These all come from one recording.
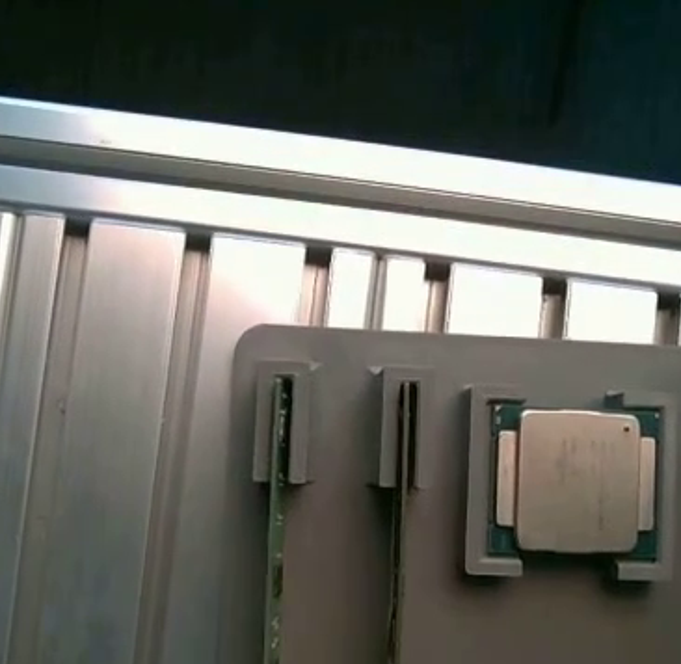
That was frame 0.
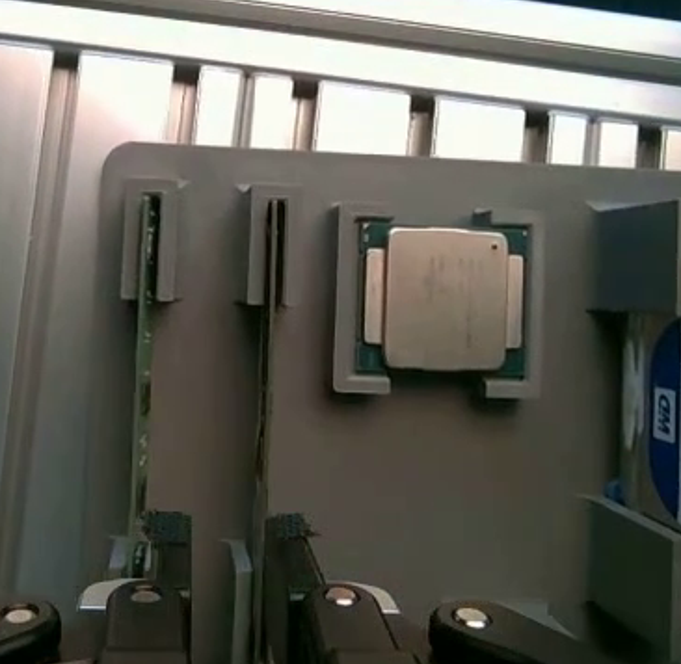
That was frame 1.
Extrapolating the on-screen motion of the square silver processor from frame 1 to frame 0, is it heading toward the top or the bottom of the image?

the bottom

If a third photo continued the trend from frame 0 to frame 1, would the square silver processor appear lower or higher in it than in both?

higher

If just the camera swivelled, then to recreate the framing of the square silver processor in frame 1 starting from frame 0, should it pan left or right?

right

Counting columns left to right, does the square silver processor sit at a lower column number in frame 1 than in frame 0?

yes

